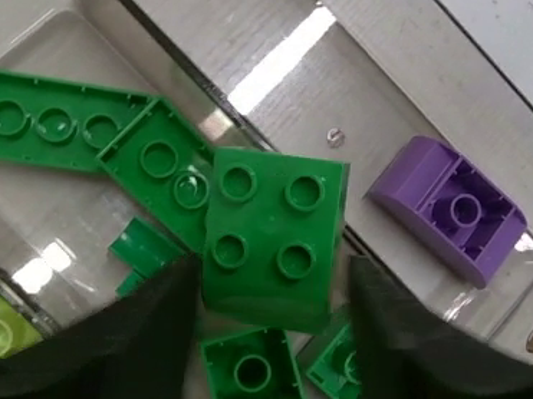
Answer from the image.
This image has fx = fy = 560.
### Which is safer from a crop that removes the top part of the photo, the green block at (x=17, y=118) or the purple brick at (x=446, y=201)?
the purple brick

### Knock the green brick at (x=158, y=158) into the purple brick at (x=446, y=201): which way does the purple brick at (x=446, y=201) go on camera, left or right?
right

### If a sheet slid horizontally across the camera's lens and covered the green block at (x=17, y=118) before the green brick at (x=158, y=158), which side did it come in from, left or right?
left

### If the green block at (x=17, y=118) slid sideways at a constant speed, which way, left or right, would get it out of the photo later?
right

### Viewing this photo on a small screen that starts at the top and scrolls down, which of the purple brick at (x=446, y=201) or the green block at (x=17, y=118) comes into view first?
the green block

